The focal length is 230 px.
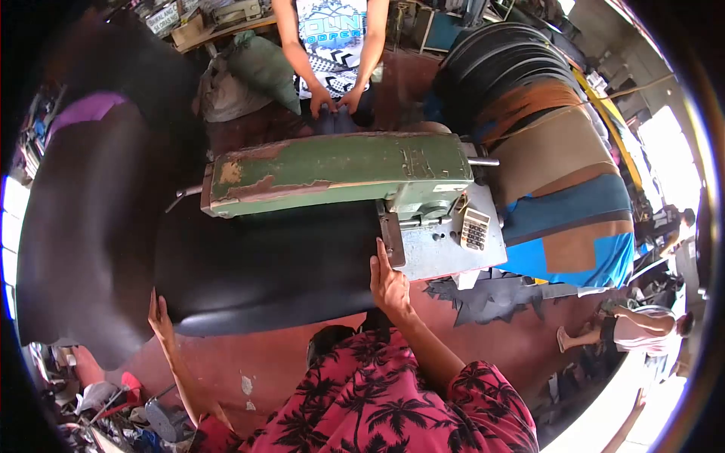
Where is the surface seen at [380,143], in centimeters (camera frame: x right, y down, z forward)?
(4.5, -19.8, 45.0)

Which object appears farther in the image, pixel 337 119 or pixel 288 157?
pixel 337 119

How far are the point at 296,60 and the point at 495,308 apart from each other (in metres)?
1.75

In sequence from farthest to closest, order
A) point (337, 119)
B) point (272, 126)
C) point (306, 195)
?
1. point (272, 126)
2. point (337, 119)
3. point (306, 195)

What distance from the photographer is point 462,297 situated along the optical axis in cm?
132.6

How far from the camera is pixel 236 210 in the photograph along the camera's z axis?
41.4cm

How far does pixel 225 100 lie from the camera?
1.24 metres

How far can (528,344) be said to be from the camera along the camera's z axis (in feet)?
4.57

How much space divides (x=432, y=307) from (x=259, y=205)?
1.24 m

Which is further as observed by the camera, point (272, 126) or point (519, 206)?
point (272, 126)

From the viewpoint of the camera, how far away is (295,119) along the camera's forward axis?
5.386 feet

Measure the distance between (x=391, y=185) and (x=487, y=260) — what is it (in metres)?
0.48

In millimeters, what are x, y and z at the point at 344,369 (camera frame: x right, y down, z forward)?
(-27, 252, 402)

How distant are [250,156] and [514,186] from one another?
36.42 inches

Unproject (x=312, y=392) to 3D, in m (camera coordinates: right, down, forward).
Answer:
(-0.078, 0.255, 0.320)

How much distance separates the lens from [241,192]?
406 mm

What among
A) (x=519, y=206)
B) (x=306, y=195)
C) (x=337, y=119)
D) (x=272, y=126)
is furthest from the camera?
(x=272, y=126)

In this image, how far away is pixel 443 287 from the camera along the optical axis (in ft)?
4.42

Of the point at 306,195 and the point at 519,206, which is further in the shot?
the point at 519,206

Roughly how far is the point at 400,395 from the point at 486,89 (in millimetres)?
1129

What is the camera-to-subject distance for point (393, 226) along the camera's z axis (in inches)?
21.11

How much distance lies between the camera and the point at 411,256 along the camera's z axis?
70.9cm

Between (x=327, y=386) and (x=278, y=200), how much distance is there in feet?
1.15
